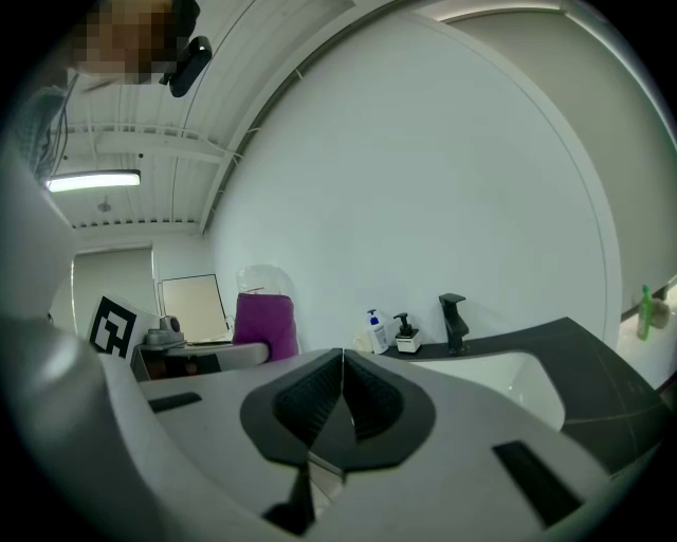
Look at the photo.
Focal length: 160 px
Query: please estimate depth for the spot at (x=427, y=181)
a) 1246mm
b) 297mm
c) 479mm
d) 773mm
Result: c
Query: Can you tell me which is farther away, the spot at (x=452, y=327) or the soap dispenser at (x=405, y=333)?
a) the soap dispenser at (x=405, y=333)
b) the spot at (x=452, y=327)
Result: a
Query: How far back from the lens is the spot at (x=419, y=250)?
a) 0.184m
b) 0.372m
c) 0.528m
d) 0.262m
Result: c
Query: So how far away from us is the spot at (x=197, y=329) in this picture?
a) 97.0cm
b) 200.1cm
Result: b
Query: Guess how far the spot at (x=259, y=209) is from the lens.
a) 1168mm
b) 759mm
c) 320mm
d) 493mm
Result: a
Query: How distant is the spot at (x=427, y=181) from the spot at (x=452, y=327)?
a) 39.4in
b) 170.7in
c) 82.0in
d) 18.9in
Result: d
